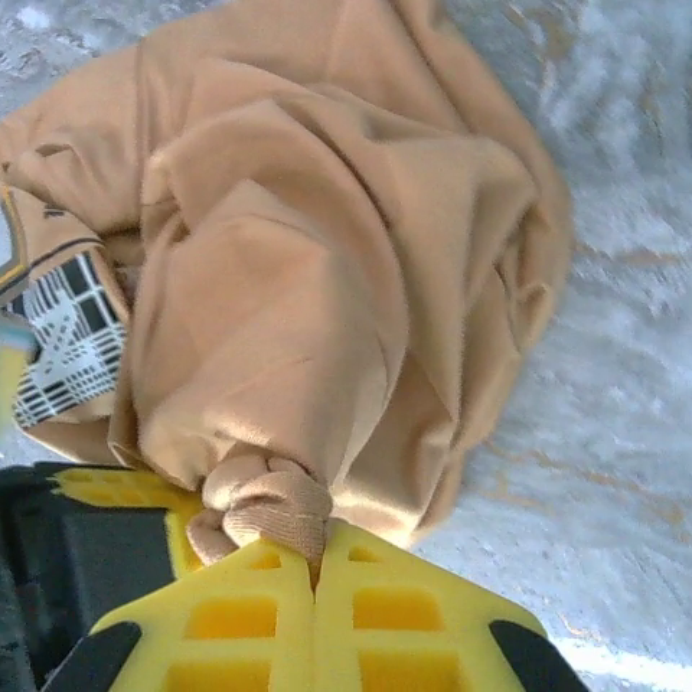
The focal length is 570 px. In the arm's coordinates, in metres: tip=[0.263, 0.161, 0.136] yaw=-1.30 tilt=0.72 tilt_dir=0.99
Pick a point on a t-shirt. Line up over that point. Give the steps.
T-shirt: pixel (320, 245)
Spot straight below the gripper: (484, 465)
Error right in the image: about -0.024 m
Error up in the image: about 0.067 m
Image right, in the arm's axes = (cos(yaw), sin(yaw)) = (cos(-1.30), sin(-1.30)) = (0.267, -0.964)
Image up, in the arm's axes = (-sin(yaw), cos(yaw)) = (0.964, 0.267)
Move = error right * image right + error up * image up = -0.024 * (0.267, -0.964) + 0.067 * (0.964, 0.267) = (0.058, 0.041) m
Goal = tip + move = (0.263, 0.161) + (0.058, 0.041) = (0.321, 0.202) m
Length of the move = sqrt(0.058^2 + 0.041^2) = 0.071 m
Lined up before moving (within 0.02 m)? 0.071 >= 0.02, so no
